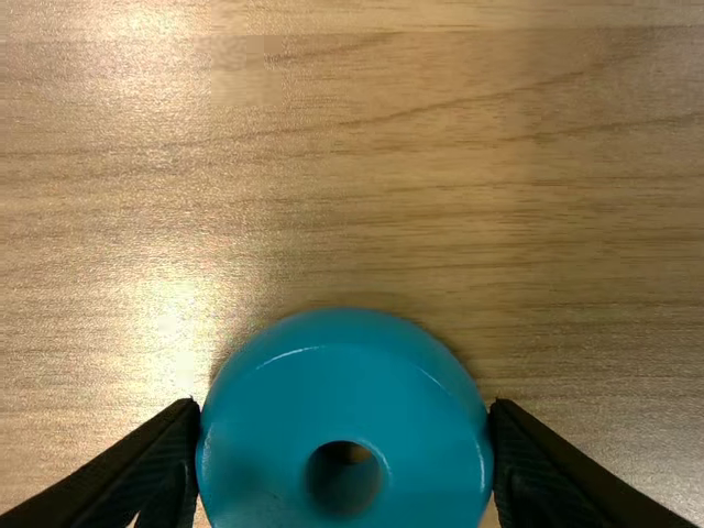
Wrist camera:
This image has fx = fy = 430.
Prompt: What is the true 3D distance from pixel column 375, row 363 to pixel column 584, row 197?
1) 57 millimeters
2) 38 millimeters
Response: 1

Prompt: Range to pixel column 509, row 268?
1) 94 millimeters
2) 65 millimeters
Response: 1

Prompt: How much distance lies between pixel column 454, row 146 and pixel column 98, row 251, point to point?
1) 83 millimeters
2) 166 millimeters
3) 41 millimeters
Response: 1

